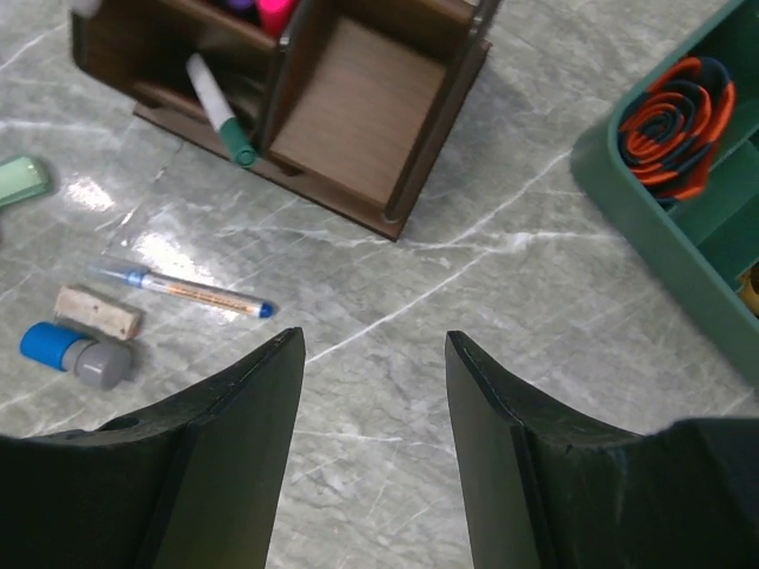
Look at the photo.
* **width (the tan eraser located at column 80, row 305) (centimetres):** 2.3
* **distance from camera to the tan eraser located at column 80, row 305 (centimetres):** 32.6
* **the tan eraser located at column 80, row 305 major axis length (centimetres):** 5.8
